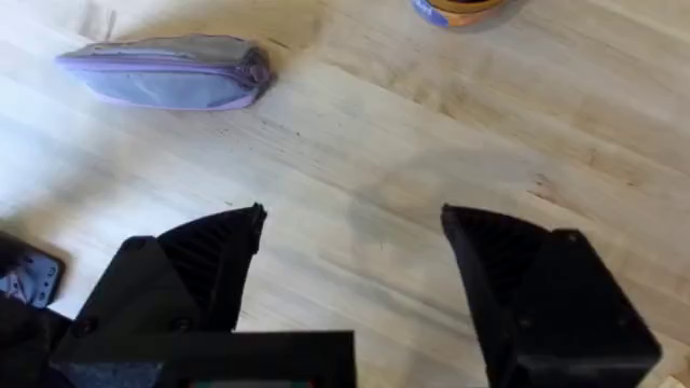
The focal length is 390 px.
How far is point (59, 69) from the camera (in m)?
0.523
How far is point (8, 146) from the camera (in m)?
0.535
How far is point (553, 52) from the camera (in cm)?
46.5
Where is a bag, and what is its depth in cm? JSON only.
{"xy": [192, 71], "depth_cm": 41.1}
